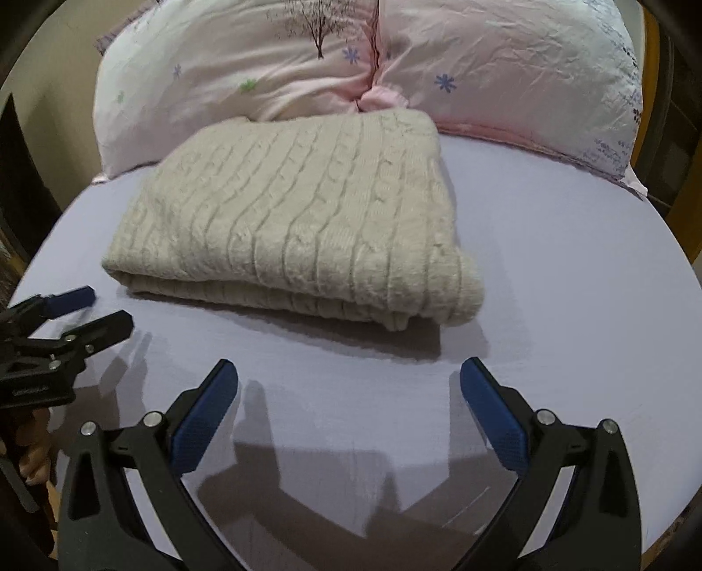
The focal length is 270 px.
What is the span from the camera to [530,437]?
0.057 metres

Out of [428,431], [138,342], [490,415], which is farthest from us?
[138,342]

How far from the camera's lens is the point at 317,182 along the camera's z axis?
0.141 meters

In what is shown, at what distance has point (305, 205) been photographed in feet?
0.422

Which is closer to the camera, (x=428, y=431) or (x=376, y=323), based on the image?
(x=428, y=431)

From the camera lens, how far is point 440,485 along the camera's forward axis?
9.3 cm

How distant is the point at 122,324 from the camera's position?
0.125 metres

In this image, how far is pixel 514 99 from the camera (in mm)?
220

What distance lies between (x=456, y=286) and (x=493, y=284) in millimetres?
72

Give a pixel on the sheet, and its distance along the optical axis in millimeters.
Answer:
(571,272), 149 millimeters

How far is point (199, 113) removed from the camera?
26.6 centimetres

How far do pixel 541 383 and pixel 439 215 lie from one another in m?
0.105

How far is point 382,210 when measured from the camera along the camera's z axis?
0.401 ft

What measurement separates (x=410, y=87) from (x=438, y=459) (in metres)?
0.364

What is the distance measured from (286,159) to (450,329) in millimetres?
146

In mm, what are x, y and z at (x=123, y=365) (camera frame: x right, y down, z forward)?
(-151, 50, 132)

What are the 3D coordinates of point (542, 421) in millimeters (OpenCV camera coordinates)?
(60, 40, 60)
